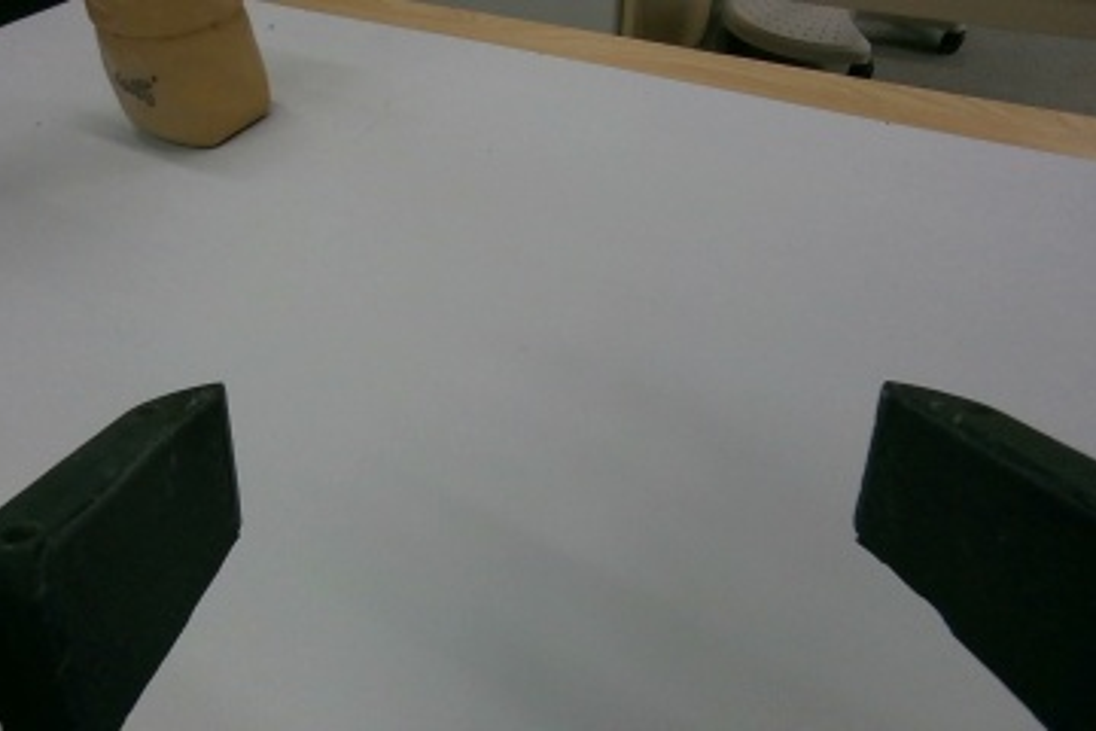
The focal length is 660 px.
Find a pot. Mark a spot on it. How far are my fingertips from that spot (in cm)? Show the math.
Where the fingertips would meet: pixel (538, 403), depth ~ 11.2 cm
Pot: pixel (178, 68), depth ~ 32.2 cm
Ahead = object depth - fingertip depth = 32.2 - 11.2 = 21.0 cm
Right of the fingertips ~ -15.9 cm
Down from the fingertips ~ -15.1 cm
Straight-line distance = sqrt(ahead**2 + right**2 + down**2) = sqrt(21.0**2 + (-15.9)**2 + (-15.1)**2) = 30.4 cm
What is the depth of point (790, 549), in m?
0.179
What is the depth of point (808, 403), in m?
0.213
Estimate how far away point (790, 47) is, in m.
1.590
